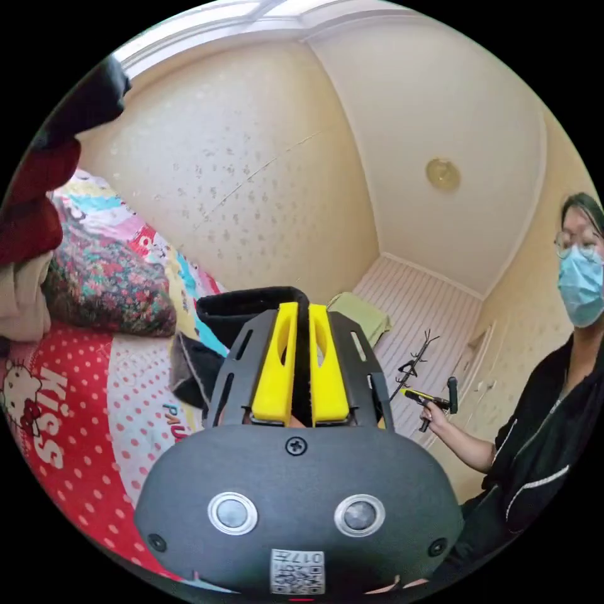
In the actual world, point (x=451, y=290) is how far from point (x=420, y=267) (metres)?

0.85

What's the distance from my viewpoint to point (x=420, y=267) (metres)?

3.34

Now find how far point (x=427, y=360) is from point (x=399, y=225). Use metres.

2.51

